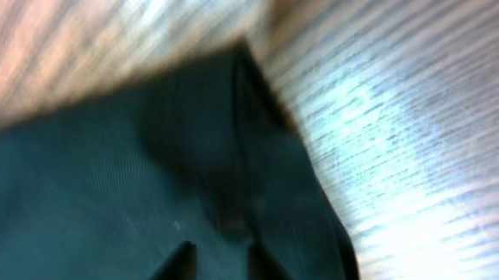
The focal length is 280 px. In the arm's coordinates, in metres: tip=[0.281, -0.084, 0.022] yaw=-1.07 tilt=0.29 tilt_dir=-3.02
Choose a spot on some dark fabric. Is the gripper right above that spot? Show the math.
Dark fabric: pixel (140, 172)
Where the gripper would land: (226, 208)
Error right in the picture ≈ -0.034 m
Error up in the picture ≈ 0.012 m
Picture right, in the arm's axes = (cos(yaw), sin(yaw)) = (cos(-1.07), sin(-1.07)) = (0.480, -0.877)
Picture up, in the arm's axes = (-sin(yaw), cos(yaw)) = (0.877, 0.480)
Move = error right × picture right + error up × picture up = -0.034 × (0.480, -0.877) + 0.012 × (0.877, 0.480) = (-0.006, 0.036) m
New position = tip + move = (0.281, -0.084) + (-0.006, 0.036) = (0.275, -0.048) m
Length of the move = √((-0.006)² + 0.036²) = 0.036 m
Lined up (within 0.02 m)? 0.036 ≥ 0.02, so no
